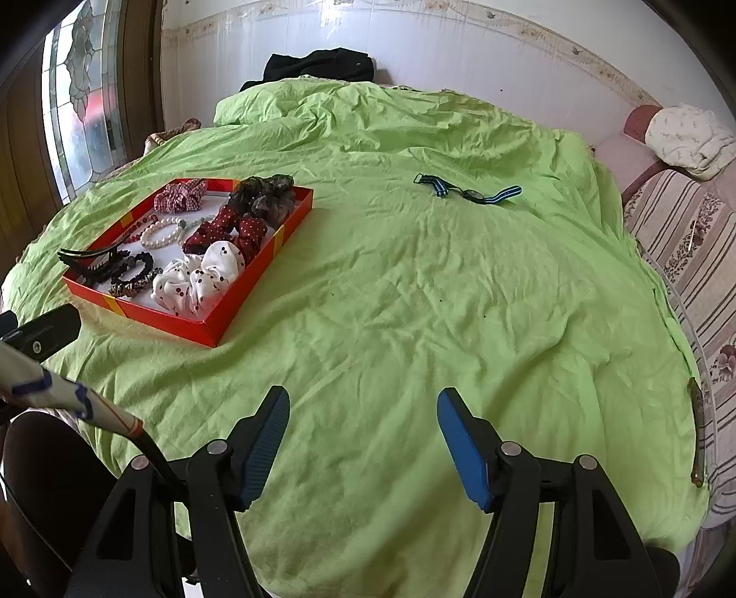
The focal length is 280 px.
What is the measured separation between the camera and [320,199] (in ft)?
1.29

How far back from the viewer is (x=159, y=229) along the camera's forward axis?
30.0cm

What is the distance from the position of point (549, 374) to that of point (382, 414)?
168 millimetres

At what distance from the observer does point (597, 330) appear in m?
0.27

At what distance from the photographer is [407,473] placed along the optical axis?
0.16 m

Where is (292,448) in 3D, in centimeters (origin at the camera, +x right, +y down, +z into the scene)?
(-4.5, 8.4, 16.3)

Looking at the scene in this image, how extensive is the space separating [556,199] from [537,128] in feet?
0.78

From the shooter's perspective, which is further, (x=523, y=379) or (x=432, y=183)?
(x=432, y=183)

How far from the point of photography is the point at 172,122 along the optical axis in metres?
0.84

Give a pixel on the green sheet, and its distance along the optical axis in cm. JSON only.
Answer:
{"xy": [414, 322], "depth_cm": 25.2}

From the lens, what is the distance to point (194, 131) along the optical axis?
538 millimetres

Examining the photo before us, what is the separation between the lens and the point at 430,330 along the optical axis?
24.8 cm

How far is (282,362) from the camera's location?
8.03 inches

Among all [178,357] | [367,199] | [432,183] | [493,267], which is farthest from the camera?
[432,183]

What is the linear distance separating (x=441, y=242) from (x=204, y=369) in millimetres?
310

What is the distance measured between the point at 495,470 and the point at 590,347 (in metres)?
0.29

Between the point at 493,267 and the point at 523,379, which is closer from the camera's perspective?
the point at 523,379

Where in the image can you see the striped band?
(469,191)

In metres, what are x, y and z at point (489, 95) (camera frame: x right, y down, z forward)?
(0.400, -0.703, 0.624)
